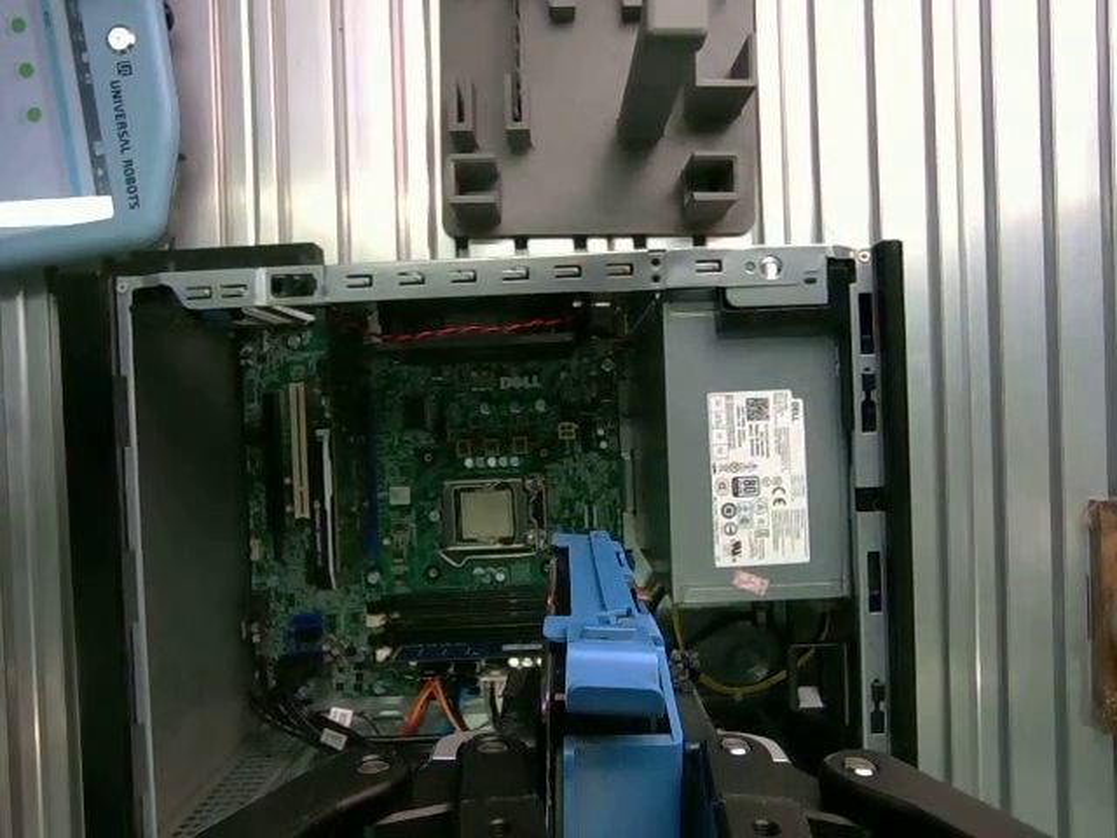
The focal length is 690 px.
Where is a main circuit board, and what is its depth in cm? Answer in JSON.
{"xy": [412, 475], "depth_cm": 44.7}
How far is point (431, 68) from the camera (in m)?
0.457
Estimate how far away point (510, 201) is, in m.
0.453
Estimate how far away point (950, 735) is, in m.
0.465
